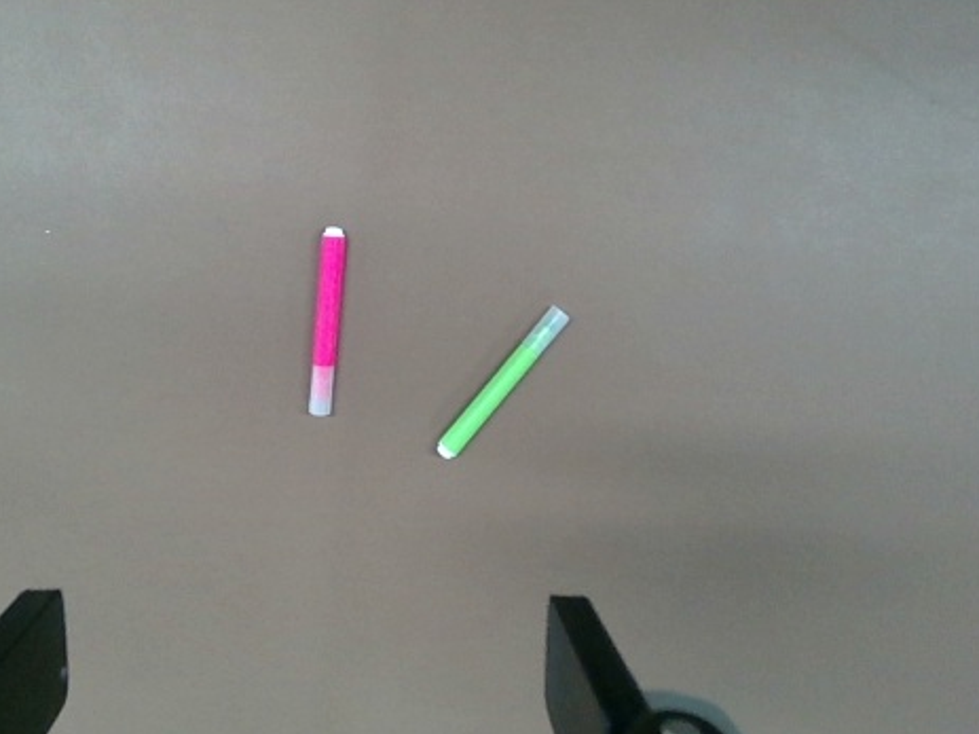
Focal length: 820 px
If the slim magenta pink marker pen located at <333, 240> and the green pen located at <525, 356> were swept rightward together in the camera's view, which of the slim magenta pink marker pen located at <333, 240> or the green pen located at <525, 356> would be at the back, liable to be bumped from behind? the slim magenta pink marker pen
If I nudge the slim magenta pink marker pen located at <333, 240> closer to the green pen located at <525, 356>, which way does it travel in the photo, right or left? right
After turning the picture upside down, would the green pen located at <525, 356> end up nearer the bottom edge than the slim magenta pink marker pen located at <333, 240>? no
